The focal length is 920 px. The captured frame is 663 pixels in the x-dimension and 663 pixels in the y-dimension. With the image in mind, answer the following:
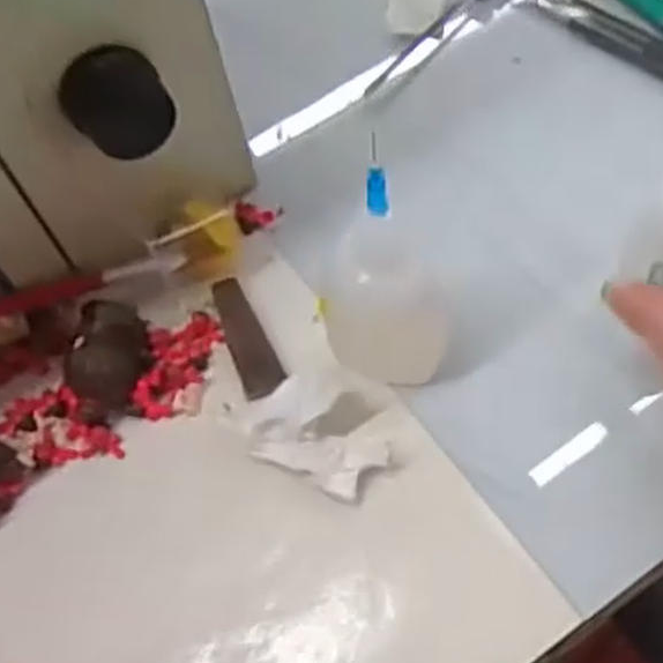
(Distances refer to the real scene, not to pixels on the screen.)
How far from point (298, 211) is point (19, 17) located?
0.430 ft

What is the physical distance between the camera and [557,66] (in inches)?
16.59

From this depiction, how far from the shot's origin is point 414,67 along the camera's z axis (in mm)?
427

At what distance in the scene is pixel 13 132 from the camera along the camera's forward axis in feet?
1.067

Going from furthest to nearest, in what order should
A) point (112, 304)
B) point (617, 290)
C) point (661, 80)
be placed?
point (661, 80)
point (112, 304)
point (617, 290)

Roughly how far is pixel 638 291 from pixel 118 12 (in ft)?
0.607

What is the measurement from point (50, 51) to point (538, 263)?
0.612 feet

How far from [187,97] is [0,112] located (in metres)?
0.064

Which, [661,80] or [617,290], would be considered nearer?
[617,290]

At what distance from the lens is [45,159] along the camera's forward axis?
340 millimetres

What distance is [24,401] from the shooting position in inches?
14.35

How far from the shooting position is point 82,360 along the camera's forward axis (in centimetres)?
34.7

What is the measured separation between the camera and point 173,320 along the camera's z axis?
0.376 meters

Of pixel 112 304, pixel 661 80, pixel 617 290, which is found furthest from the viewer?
pixel 661 80

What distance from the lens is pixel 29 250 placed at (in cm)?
36.2

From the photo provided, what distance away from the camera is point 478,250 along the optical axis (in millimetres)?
384

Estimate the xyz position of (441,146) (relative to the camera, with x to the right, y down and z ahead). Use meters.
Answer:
(0.049, -0.076, 0.410)

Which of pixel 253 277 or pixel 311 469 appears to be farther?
pixel 253 277

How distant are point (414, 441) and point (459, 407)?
0.075 feet

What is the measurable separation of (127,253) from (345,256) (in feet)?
0.381

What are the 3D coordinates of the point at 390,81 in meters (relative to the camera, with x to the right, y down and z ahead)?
(0.029, -0.104, 0.423)

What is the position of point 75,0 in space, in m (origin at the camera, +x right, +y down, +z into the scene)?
(-0.072, -0.094, 0.310)
